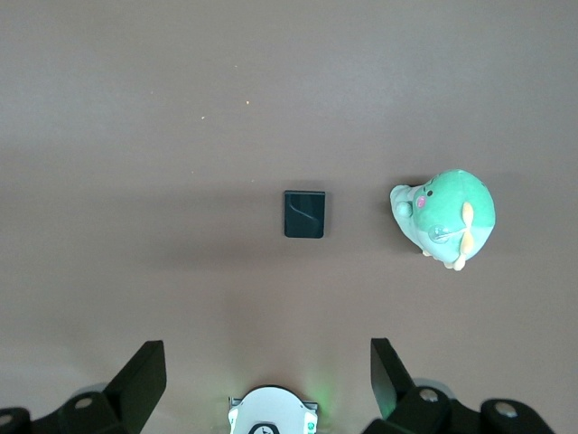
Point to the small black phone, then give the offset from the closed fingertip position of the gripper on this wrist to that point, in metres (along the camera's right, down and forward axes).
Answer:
(304,214), offset (0.035, -0.066, 0.456)

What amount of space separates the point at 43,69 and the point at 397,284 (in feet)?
2.434

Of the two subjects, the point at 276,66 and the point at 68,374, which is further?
the point at 68,374

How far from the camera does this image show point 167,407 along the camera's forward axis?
76.5 cm

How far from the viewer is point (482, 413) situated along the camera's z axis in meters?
0.098

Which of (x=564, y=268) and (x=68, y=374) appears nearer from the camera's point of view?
(x=564, y=268)

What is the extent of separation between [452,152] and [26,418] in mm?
619

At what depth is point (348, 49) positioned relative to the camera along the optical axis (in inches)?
22.02

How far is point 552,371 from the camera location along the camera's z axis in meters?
0.666

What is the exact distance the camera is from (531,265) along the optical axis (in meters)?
0.619

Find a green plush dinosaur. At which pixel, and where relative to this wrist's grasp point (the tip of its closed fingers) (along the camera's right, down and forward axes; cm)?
[444, 218], offset (20.5, -6.0, 27.6)

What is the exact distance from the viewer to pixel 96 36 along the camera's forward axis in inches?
23.14

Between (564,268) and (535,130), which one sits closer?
(535,130)

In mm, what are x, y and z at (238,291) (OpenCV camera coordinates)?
(-102, 142, 681)

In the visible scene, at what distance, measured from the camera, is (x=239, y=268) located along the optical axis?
669 millimetres

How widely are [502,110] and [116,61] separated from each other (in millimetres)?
650

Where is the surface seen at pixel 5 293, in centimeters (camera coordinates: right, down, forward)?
(-60.0, 15.8, 72.8)

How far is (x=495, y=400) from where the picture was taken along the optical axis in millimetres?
102

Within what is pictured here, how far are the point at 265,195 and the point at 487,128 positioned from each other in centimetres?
38.9
